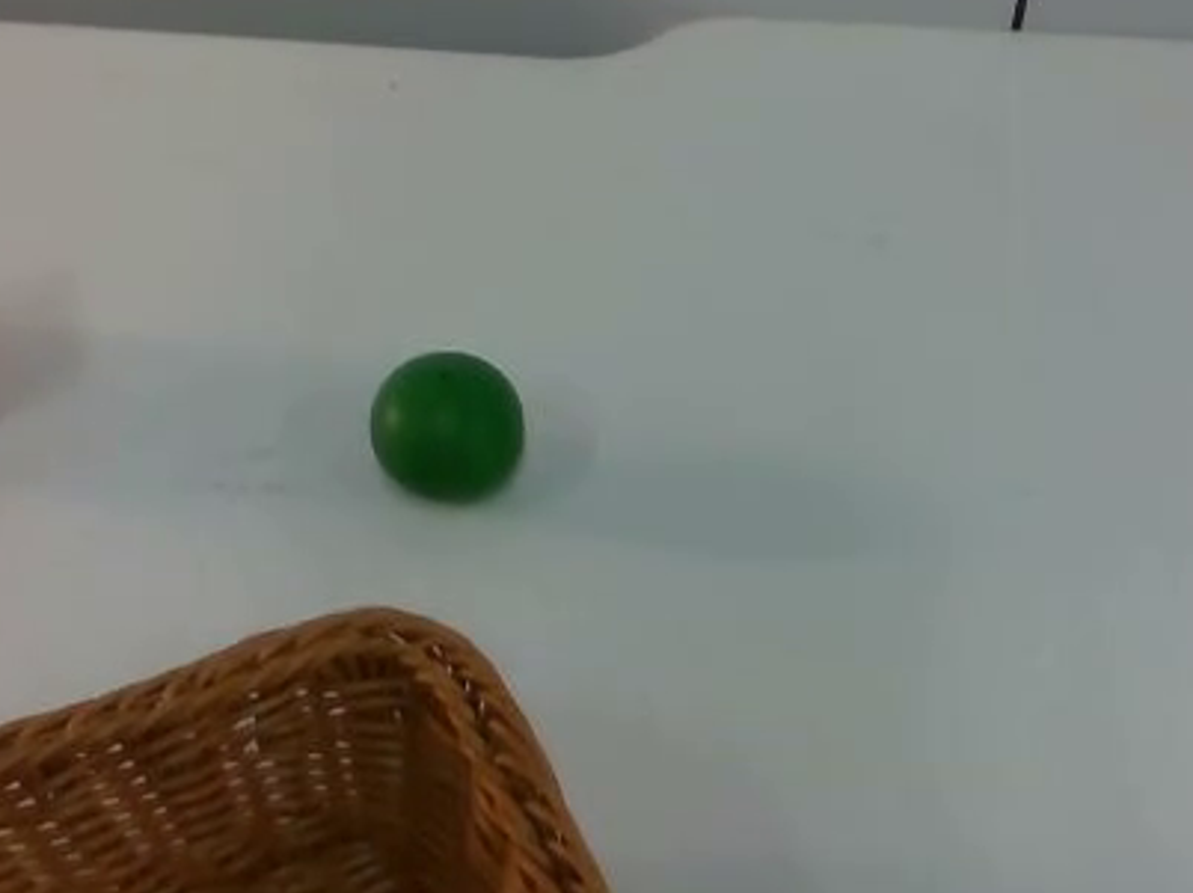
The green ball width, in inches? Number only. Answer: 1.7
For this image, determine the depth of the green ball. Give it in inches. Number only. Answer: 20.3
